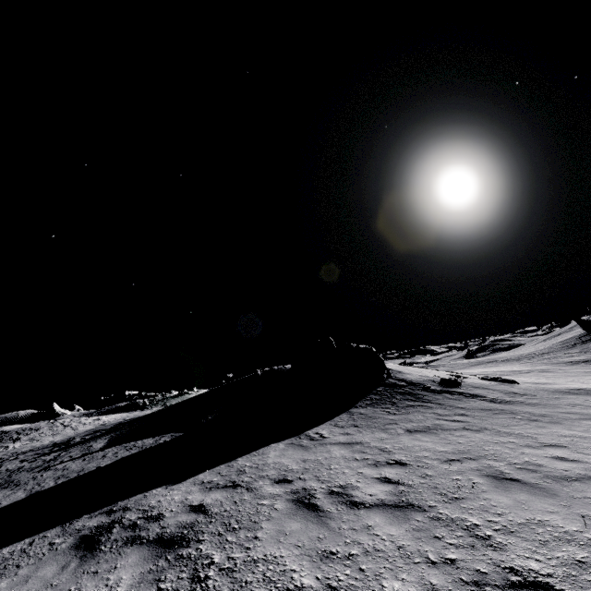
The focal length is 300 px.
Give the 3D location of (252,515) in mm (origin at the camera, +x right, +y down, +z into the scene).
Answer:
(-824, 4224, 5668)

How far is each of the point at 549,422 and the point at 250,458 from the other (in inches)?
390

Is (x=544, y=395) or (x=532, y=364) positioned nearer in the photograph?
(x=544, y=395)

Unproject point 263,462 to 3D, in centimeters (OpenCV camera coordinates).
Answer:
(-92, 484, 858)

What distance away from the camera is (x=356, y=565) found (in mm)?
4043

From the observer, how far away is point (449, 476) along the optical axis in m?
6.47

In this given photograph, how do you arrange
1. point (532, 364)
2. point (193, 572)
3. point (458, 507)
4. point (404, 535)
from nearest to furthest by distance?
point (193, 572) → point (404, 535) → point (458, 507) → point (532, 364)

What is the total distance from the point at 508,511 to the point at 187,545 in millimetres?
5431

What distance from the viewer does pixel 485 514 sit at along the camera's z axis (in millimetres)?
4918

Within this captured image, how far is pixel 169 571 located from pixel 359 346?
648 inches

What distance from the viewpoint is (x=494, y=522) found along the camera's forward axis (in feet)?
15.4

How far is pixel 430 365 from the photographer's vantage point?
66.1 m

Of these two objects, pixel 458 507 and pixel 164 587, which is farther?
pixel 458 507

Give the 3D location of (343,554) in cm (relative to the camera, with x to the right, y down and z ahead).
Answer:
(70, 377, 430)

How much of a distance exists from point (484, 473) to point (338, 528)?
12.1ft

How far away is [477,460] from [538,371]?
28.8 m

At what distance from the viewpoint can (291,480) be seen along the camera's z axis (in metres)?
7.07

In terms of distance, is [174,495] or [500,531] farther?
[174,495]

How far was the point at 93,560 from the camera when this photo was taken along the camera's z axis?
4.99m

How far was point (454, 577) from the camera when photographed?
12.0ft

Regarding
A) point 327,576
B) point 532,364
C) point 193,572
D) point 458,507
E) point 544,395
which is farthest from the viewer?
point 532,364

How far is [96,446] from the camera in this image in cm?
1498

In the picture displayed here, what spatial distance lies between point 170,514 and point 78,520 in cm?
236
